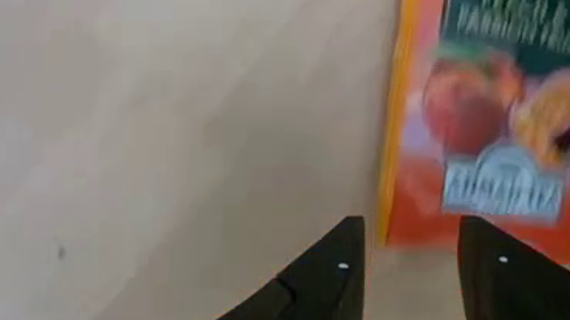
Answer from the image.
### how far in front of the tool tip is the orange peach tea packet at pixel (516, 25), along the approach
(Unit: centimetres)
The orange peach tea packet at pixel (516, 25) is 3.2 cm ahead.

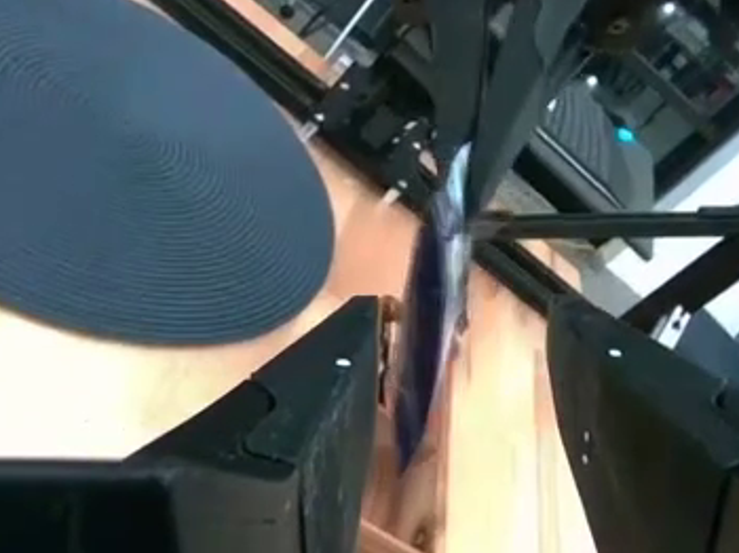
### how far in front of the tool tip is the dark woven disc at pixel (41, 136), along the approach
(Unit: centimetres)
The dark woven disc at pixel (41, 136) is 32.9 cm ahead.

